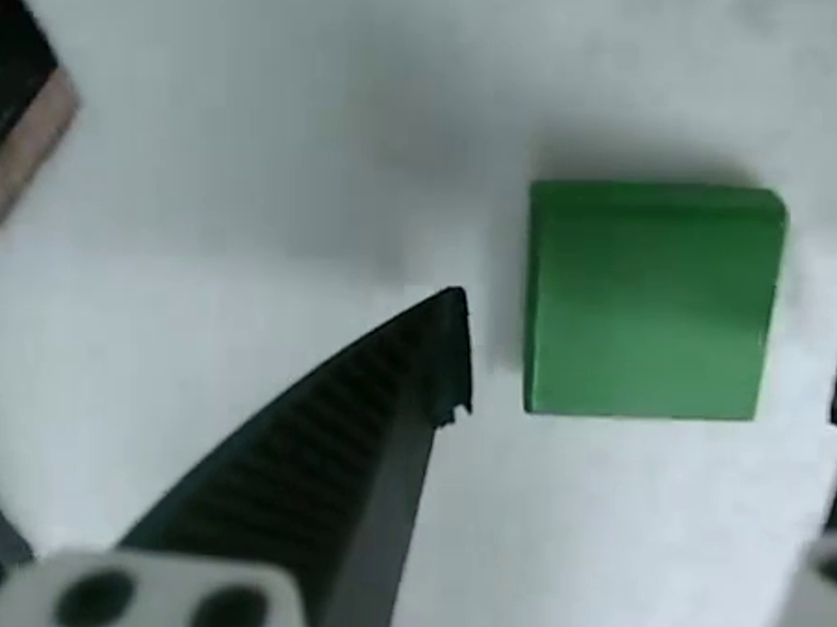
**I'm about to grab the green square at (x=650, y=297). How wide is it in millimetres? Answer in JSON.**
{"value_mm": 35}

